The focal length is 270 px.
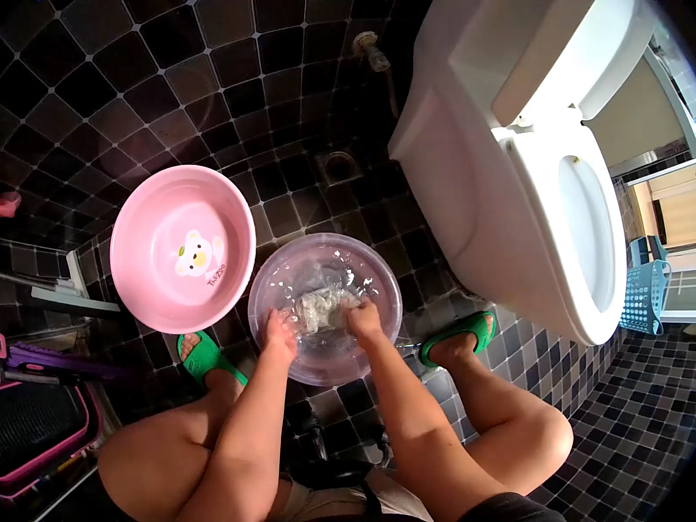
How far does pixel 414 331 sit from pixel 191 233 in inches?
24.31

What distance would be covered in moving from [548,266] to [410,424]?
0.985ft

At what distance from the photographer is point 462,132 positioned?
37.5cm

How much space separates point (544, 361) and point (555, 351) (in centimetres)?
15.7

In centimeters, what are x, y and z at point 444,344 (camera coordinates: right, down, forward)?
(24.9, 21.0, 62.8)

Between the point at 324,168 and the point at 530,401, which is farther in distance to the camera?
the point at 324,168

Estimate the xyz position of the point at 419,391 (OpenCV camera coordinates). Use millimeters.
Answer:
(104, 185, 339)

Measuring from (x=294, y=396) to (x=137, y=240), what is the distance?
1.803 feet

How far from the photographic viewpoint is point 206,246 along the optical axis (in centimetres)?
58.5

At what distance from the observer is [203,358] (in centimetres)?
51.1

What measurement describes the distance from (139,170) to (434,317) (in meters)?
0.800

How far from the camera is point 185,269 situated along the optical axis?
1.848ft

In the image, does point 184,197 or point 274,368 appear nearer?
point 274,368

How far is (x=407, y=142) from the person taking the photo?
0.582 meters

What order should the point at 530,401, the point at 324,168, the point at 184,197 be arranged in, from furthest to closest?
1. the point at 324,168
2. the point at 184,197
3. the point at 530,401

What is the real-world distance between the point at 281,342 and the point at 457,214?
43.2 centimetres

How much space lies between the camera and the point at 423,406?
31.9cm

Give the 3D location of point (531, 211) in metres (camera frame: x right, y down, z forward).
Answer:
(0.259, -0.070, 0.308)

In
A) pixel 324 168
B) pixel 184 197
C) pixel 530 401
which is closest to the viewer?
pixel 530 401

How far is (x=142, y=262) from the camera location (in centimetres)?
51.4

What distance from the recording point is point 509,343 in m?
0.727

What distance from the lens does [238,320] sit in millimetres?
598
